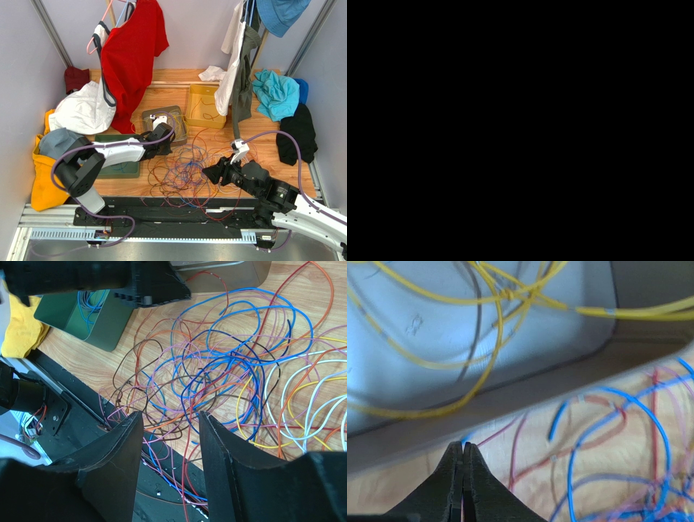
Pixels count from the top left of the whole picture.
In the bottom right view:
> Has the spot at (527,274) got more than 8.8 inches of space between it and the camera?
Nope
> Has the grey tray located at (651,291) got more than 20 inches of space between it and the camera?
Nope
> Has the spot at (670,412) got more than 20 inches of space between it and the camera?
Nope
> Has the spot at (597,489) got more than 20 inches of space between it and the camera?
Nope
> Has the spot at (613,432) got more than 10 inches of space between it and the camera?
Nope
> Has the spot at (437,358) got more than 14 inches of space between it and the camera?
Nope
